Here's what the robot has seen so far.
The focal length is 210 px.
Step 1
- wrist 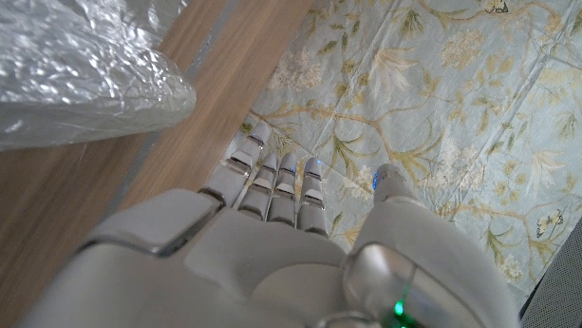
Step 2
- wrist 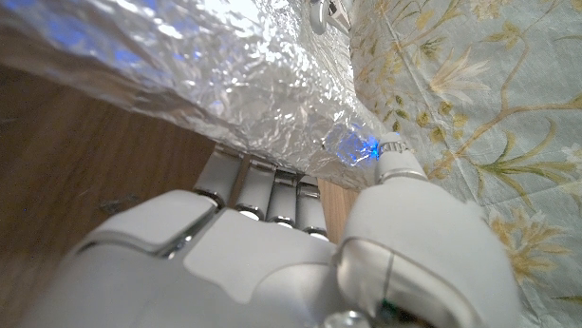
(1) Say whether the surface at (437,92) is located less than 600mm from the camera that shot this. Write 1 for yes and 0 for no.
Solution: 1
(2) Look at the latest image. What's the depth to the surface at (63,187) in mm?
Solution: 136mm
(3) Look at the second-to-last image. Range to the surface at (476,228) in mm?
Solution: 484mm
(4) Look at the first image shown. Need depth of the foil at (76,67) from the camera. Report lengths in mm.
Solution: 105mm
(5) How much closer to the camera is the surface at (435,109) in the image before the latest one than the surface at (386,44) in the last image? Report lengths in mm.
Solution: 133mm
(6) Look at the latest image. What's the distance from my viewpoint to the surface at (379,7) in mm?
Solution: 651mm
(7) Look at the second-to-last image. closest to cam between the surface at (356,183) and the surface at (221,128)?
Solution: The surface at (221,128)
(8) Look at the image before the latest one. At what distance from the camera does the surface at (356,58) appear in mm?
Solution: 483mm
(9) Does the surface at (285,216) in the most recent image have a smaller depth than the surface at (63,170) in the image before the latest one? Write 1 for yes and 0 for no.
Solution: 1
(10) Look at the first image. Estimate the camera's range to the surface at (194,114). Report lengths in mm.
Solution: 300mm
